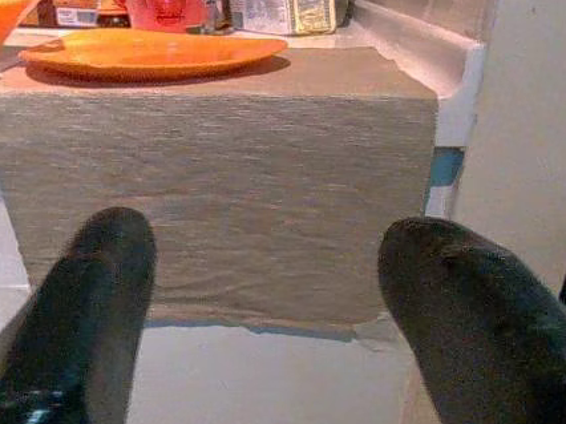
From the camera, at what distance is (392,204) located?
0.41m

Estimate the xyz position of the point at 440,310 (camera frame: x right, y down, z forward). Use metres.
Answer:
(0.023, 0.015, 0.083)

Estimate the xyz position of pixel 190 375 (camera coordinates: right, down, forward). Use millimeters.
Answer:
(-87, 154, 499)

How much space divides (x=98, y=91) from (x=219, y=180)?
4.31 inches

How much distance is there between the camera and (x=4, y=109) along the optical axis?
37.3 cm

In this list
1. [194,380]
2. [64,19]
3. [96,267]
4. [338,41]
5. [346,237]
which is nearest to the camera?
[96,267]

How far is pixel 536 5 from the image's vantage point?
0.35 m

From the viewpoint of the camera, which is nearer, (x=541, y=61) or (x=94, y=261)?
(x=94, y=261)

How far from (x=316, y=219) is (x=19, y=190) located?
236 mm

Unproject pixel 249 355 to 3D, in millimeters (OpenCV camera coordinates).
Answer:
(-32, 130, 487)

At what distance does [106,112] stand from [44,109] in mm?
47

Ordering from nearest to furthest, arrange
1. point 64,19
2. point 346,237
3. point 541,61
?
point 541,61 < point 346,237 < point 64,19

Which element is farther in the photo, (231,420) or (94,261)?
(231,420)

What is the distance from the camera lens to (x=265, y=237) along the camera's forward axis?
1.399 ft

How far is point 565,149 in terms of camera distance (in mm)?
398

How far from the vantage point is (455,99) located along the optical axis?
379 mm

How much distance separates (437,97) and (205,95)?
16.0cm

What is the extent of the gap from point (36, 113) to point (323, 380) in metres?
0.34

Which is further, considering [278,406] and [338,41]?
[338,41]

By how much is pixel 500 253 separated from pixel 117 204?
0.37 m

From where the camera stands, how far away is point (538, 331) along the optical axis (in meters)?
0.07

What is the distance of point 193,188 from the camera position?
0.41 meters

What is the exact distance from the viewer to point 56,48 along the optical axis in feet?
1.58
